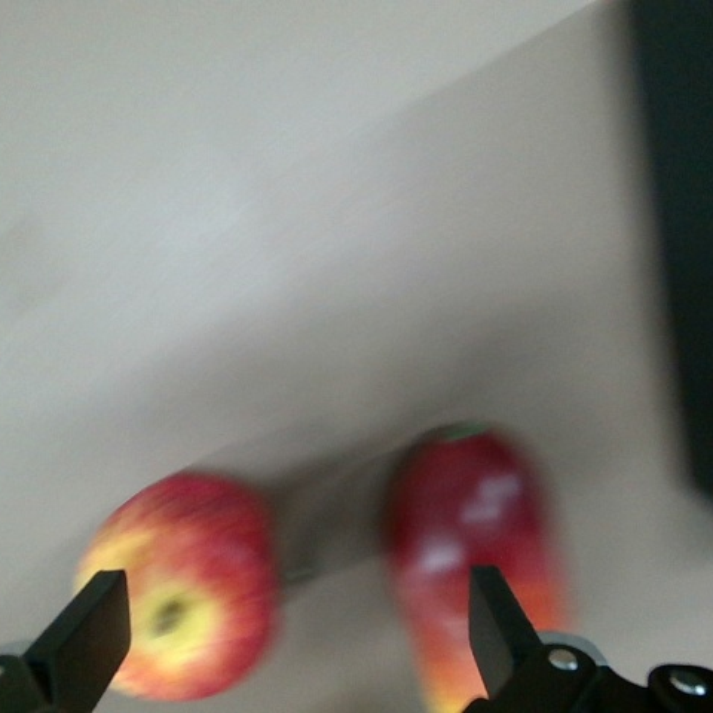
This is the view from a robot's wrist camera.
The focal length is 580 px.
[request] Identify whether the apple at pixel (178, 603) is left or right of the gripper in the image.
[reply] Left, no doubt.
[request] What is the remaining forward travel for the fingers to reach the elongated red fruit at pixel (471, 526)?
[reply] The elongated red fruit at pixel (471, 526) is 3.2 cm ahead.
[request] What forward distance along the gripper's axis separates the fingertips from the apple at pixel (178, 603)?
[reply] About 1.5 cm.
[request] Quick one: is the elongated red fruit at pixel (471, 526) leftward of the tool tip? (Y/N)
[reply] N
